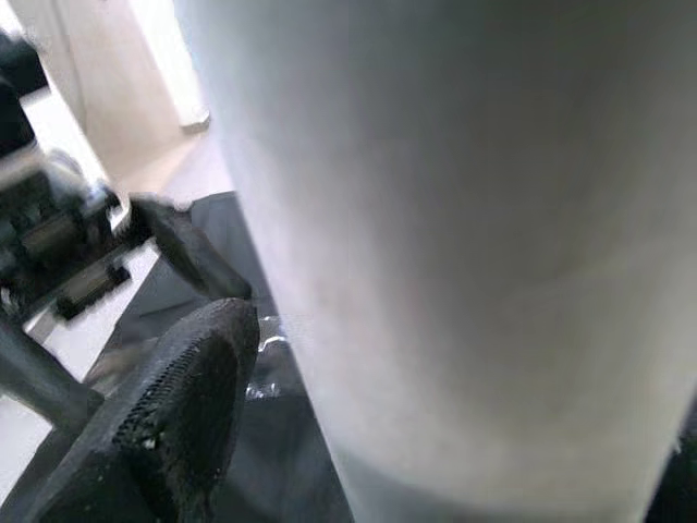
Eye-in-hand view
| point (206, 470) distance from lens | 3 inches |
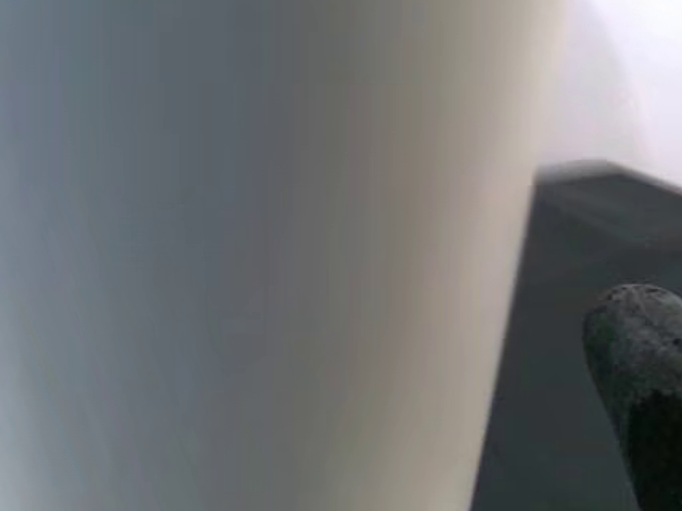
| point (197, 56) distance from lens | 2 inches |
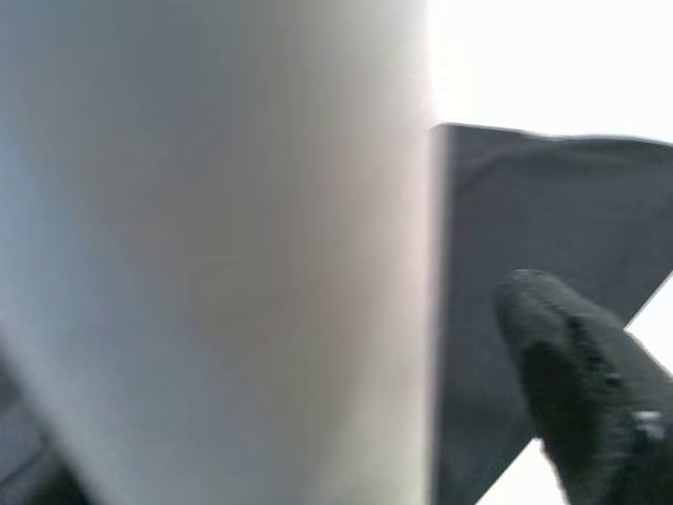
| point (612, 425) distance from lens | 2 inches |
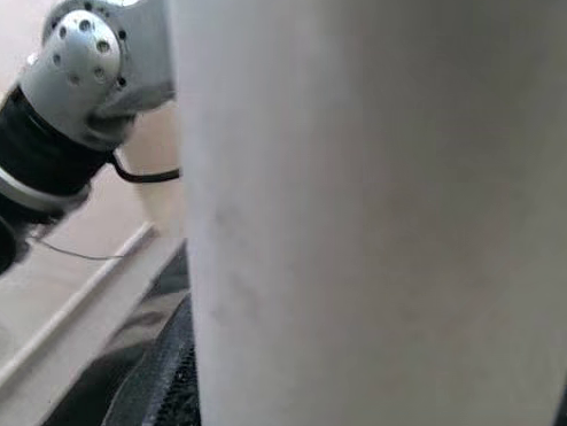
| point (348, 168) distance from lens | 2 inches |
